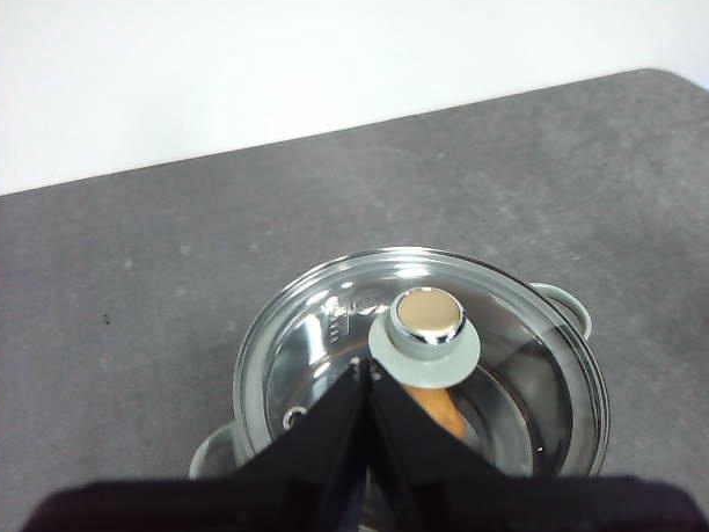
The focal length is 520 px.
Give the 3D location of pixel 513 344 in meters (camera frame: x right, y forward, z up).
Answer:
(0.126, 0.414, -0.062)

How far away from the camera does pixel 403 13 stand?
0.765 meters

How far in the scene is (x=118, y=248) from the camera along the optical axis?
25.36 inches

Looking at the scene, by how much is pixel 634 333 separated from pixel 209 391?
0.438 metres

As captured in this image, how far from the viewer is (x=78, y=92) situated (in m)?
0.669

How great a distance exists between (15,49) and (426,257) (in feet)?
1.776

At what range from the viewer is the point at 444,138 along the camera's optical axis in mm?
836

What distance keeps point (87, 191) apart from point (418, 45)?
1.721 ft

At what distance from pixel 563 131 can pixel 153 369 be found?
711 millimetres

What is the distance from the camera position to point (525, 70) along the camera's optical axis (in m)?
0.924

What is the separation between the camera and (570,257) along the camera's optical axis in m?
0.636

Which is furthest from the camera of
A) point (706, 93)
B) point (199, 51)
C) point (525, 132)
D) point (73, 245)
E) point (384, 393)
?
point (706, 93)

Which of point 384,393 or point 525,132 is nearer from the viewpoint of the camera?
point 384,393

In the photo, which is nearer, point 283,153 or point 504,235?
point 504,235

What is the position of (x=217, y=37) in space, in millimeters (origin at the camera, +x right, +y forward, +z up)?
(-177, 690, 295)

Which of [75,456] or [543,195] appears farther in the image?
[543,195]

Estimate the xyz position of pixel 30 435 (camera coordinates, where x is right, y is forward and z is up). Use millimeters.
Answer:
(-282, 465, -148)

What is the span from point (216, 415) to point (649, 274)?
50.9 cm

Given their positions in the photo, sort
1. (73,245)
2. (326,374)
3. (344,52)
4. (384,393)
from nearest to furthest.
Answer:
(384,393)
(326,374)
(73,245)
(344,52)

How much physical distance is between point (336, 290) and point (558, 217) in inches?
16.02

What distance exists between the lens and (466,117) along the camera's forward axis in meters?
0.885

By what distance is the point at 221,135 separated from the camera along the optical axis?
0.781m

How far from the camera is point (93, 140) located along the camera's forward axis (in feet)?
2.349
